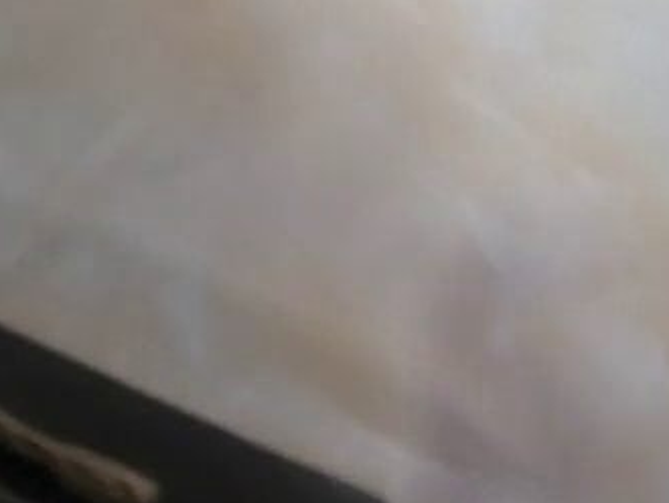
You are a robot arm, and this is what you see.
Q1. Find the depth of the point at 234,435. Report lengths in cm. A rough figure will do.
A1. 14 cm

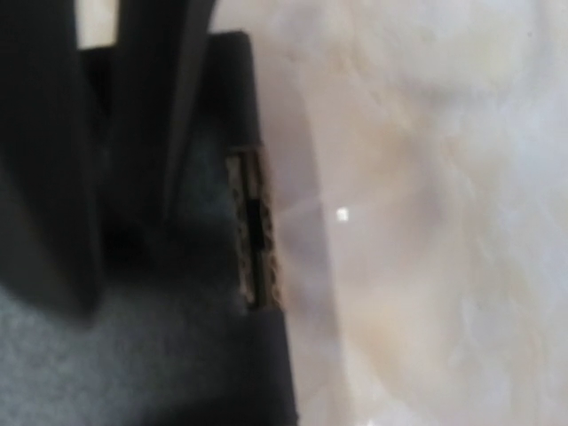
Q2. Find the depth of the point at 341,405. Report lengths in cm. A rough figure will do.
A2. 11 cm

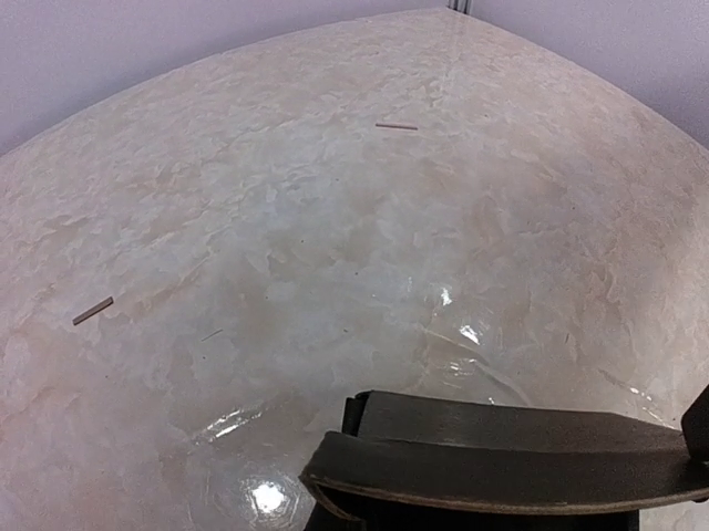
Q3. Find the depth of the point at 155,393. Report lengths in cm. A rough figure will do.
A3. 17 cm

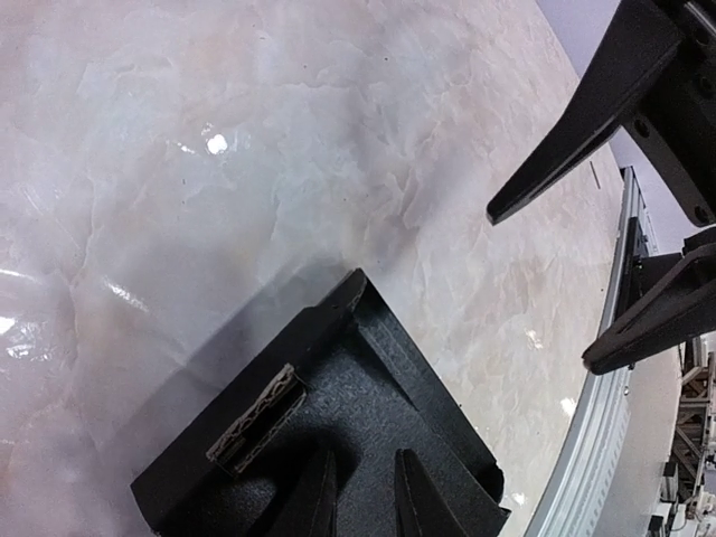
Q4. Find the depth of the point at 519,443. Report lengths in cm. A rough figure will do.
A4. 20 cm

